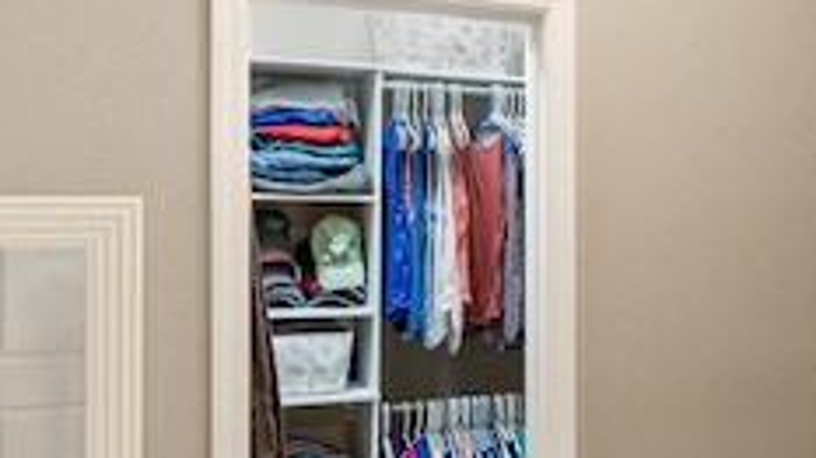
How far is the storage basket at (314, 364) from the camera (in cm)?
296.7
